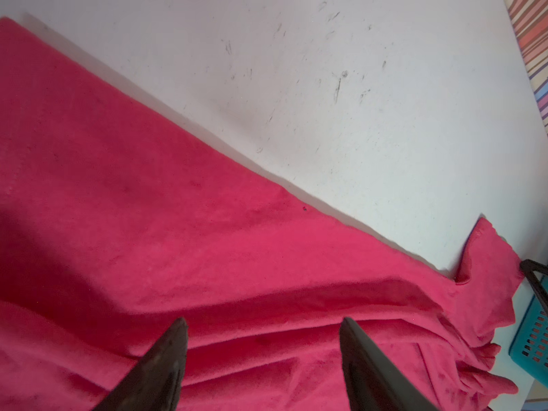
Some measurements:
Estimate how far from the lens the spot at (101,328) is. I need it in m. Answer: Looks like 0.13 m.
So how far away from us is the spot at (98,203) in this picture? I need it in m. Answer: Approximately 0.12 m.
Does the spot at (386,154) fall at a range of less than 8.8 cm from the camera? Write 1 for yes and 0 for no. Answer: 0
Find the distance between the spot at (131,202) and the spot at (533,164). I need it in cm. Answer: ~52 cm
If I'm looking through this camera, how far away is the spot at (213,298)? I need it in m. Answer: Its depth is about 0.16 m.
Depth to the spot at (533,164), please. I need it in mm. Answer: About 362 mm.
